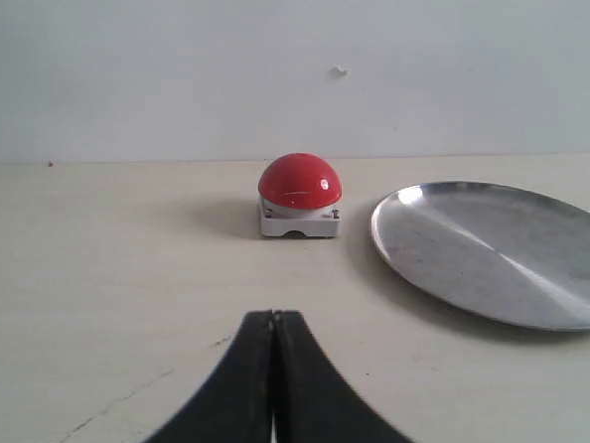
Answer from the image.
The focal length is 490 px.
What is the forward (approach-axis) distance from the jaw tips to the red button located at x=299, y=181? Answer: About 39.8 cm
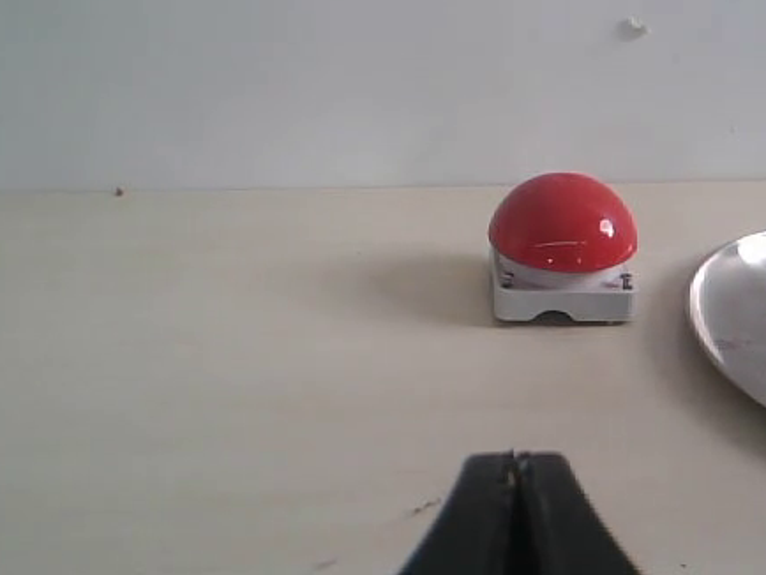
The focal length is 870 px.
What is the forward (approach-axis) distance from the jaw tips to the red button located at x=562, y=223? Answer: About 39.8 cm
